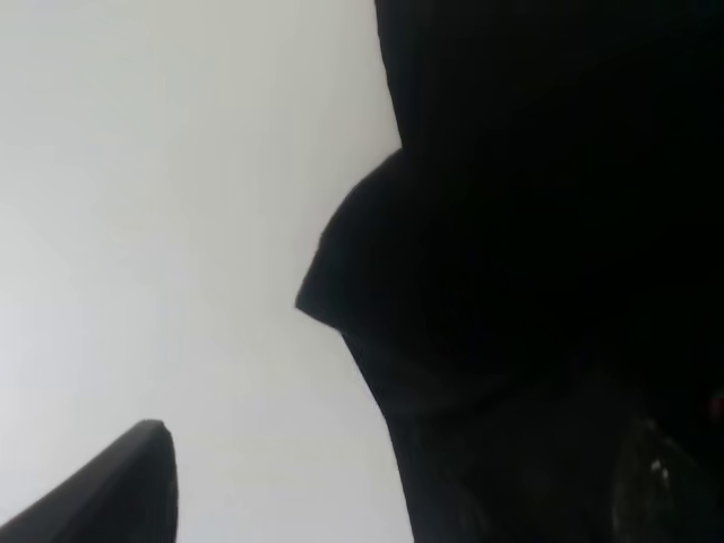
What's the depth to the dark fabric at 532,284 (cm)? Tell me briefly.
The range from the camera to the dark fabric at 532,284 is 18.3 cm.

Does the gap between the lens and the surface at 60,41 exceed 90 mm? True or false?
true

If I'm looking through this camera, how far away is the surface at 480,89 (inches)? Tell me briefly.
The depth of the surface at 480,89 is 6.9 in.

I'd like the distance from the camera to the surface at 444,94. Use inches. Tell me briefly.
Measured from the camera, the surface at 444,94 is 7.0 in away.

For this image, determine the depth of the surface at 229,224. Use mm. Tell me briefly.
Seen from the camera, the surface at 229,224 lies at a depth of 177 mm.

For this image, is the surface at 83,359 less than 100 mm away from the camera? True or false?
false

